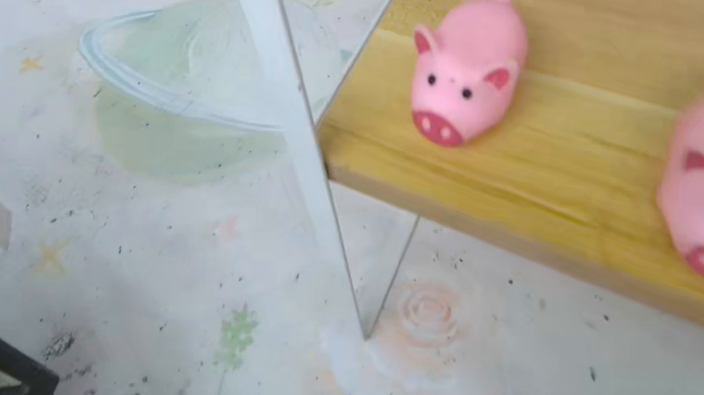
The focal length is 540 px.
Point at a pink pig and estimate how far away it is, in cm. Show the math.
Pixel: (474, 51)
Opposite edges: (412, 98), (526, 41)
Size in pixels = sqrt((526 - 412)^2 + (98 - 41)^2) = 127 px
True size: about 3.8 cm
Distance = focal length * true size / size in pixels = 540 * 3.8 / 127 = 16.2 cm
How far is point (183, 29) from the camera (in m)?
0.467
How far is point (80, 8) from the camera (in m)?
0.499
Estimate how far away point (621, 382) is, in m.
0.275
